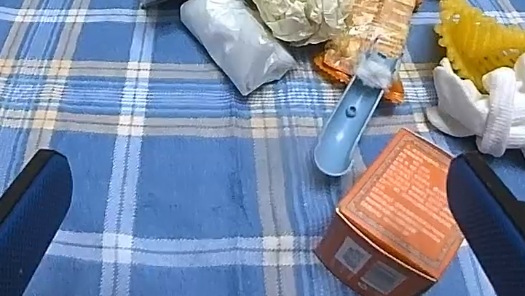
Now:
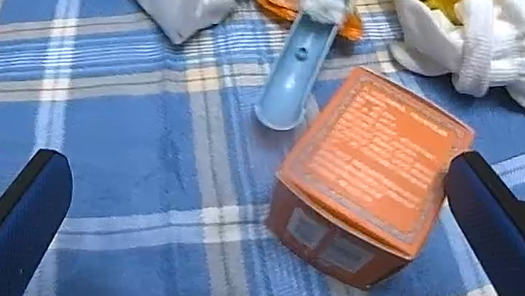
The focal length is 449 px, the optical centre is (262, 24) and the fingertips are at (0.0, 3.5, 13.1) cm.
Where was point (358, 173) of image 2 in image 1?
[398, 213]
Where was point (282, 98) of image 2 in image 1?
[333, 148]
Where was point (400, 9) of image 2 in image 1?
[436, 79]
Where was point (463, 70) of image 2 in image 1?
[486, 134]
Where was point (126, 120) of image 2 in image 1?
[197, 158]
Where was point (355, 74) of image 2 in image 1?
[400, 133]
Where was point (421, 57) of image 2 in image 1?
[452, 120]
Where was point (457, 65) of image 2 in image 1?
[481, 129]
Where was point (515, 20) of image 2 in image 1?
out of view
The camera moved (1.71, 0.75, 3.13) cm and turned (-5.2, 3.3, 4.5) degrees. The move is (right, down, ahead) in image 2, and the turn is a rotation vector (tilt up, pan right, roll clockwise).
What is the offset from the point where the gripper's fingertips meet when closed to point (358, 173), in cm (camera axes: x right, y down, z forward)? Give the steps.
Same point in image 1: (398, 213)
Lens distortion: too large to triangulate
Depth by eye ≈ 11.3 cm
Right of the camera ≈ 2.5 cm
Down from the camera ≈ 4.0 cm
Offset = (right, down, depth) − fingertips = (2.5, 4.0, 11.3) − (0.0, 3.5, 13.1) = (2.5, 0.5, -1.8) cm
Would closing now pinch that exact spot? maybe
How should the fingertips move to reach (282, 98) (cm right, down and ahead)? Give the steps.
Same point in image 1: (333, 148)
Lens distortion: too large to triangulate
Depth by eye ≈ 17.0 cm
Right of the camera = (x − centre x) × depth / focal length = (282 − 262) × 17.0 / 449 = 0.8 cm
Down from the camera = (y − centre y) × depth / focal length = (98 − 24) × 17.0 / 449 = 2.8 cm
Offset = (right, down, depth) − fingertips = (0.8, 2.8, 17.0) − (0.0, 3.5, 13.1) = (0.8, -0.7, 3.9) cm
Would closing now pinch that exact spot? no
